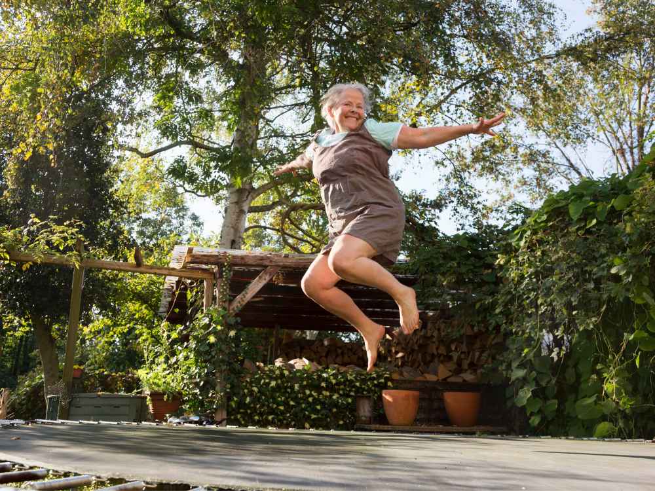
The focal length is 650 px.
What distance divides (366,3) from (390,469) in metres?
9.06

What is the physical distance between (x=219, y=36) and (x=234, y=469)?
334 inches

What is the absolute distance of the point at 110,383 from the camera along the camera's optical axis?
1313cm

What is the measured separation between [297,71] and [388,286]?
7920mm

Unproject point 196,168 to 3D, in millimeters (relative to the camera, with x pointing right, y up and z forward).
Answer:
(-2343, 1380, 11703)

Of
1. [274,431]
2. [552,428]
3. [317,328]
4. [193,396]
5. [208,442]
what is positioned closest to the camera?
[208,442]

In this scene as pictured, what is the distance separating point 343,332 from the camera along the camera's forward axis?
37.6 ft

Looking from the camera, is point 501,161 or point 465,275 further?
point 501,161

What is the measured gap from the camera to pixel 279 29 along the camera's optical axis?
9.46m

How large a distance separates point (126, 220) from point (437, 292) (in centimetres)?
1149

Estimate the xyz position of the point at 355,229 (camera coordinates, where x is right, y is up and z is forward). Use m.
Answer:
(0.12, 0.07, 2.72)

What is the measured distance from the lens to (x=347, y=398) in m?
7.33

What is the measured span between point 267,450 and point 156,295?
12676 millimetres

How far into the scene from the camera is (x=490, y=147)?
1368 cm

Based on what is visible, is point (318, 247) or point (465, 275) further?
point (318, 247)

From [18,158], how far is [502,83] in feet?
28.3

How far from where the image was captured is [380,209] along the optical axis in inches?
109

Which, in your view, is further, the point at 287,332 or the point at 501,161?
the point at 501,161

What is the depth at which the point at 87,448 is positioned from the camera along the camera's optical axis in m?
1.88

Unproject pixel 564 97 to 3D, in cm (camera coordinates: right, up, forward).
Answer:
(490, 306, 1346)

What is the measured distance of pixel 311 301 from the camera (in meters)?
9.27

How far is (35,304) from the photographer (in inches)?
516

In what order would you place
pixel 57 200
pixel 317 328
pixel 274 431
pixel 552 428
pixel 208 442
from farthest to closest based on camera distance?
pixel 57 200
pixel 317 328
pixel 552 428
pixel 274 431
pixel 208 442
